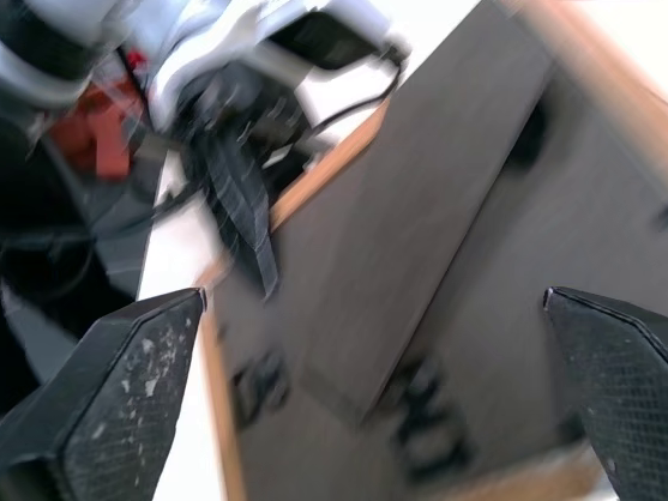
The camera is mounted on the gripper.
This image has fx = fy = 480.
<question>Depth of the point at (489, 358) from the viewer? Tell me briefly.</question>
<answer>Roughly 11.1 centimeters.</answer>
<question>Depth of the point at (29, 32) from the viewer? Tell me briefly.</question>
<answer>Roughly 24.3 centimeters.</answer>
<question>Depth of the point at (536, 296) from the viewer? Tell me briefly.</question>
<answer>Roughly 10.6 centimeters.</answer>
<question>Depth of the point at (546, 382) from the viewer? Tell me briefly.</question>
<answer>Roughly 10.1 centimeters.</answer>
